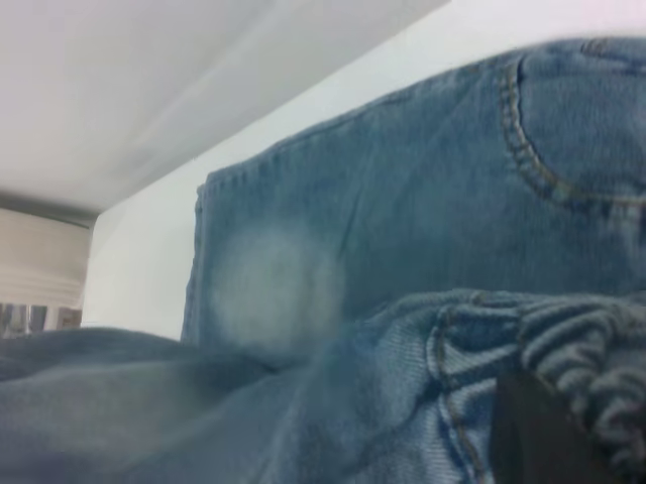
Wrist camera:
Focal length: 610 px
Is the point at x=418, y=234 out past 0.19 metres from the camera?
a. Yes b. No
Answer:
a. Yes
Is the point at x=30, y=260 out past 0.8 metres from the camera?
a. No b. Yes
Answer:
b. Yes
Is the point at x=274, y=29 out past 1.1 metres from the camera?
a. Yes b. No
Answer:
b. No
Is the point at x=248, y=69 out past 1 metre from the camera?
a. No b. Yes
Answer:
a. No
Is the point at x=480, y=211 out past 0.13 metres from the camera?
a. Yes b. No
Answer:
a. Yes
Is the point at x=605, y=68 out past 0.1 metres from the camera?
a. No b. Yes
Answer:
b. Yes
